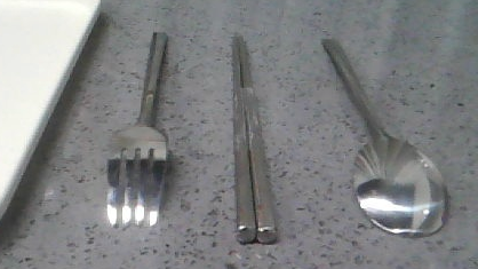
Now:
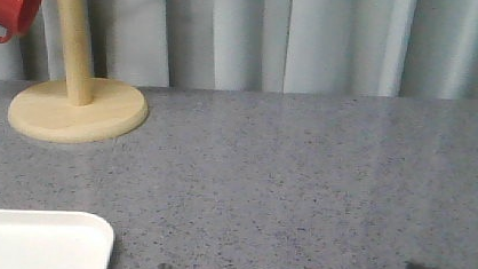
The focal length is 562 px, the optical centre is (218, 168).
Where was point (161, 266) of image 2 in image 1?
[156, 34]
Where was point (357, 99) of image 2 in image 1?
out of view
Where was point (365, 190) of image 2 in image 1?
out of view
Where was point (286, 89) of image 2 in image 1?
out of view
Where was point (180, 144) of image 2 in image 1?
out of view
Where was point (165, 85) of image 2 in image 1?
out of view
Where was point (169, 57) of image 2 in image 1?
out of view
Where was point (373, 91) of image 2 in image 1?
out of view
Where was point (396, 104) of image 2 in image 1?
out of view
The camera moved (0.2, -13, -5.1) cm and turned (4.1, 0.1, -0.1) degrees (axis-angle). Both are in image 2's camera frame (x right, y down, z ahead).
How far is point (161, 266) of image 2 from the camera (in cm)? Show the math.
In image 1: (156, 34)
Lens distortion: small
Without the rotation = (156, 34) rotated by (-4.1, -0.1, 0.1) degrees = (156, 76)
Disparity in y = 76 − 266 = -190 px
Pixels from centre = 76 − 168 = -92 px
Depth = (focal length × move down − pixels from centre × move ahead) / disparity = (562 × (-13) − (-92) × (-5.1)) / (-190) = (-7306 − 469.2) / (-190) = -7775.2 / (-190) = 40.9 cm
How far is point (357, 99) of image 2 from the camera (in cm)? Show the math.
In image 1: out of view, so can't triangulate
Estimated depth ≈ 69.3 cm
